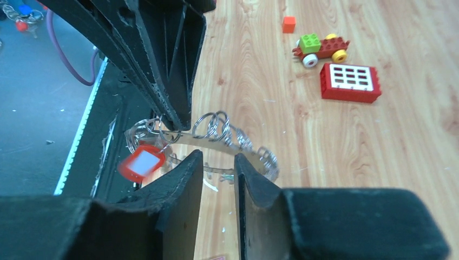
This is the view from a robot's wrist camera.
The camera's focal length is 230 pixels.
How far forward of the tool tip is the brick toy car at 320,46, along the tool axis? -> 33.5 centimeters
Which side of the fingers is the brick toy car at 320,46 on, and how far over? -> Right: 18.9 centimeters
